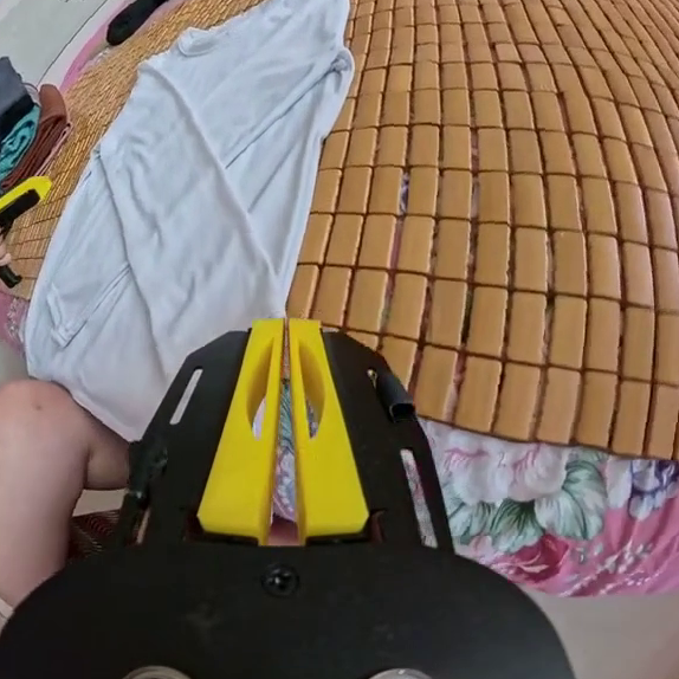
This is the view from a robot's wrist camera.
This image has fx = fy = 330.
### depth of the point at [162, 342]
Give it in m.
0.23

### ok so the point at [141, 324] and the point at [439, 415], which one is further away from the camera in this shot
point at [141, 324]

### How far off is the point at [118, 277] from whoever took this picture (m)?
0.28

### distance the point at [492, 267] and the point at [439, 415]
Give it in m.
0.08

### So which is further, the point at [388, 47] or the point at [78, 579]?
point at [388, 47]

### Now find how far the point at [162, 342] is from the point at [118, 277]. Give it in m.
0.11

